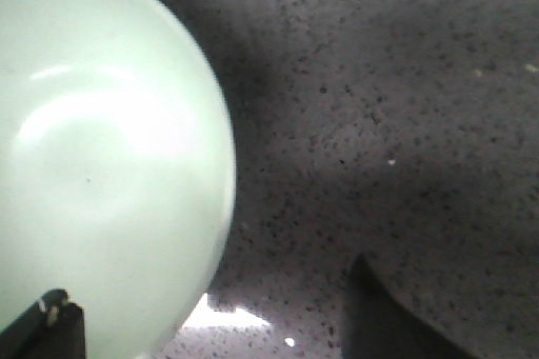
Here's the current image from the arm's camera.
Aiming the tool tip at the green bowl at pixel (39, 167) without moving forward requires 2.7 inches to the left and 0.1 inches up.
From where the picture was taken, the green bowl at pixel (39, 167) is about 8.4 inches away.
